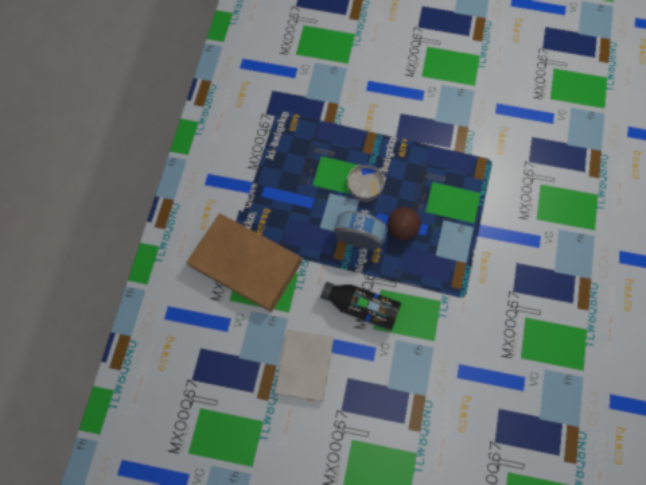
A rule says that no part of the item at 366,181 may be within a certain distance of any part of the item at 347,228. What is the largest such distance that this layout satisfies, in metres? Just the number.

0.050

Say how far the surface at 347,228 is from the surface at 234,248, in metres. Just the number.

0.193

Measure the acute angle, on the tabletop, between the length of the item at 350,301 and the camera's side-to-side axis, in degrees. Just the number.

22

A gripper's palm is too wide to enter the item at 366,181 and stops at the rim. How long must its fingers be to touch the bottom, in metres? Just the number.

0.015

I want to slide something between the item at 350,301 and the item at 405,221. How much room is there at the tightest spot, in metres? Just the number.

0.100

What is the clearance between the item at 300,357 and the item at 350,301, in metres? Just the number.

0.041

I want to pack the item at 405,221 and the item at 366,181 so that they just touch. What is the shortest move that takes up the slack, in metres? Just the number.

0.045

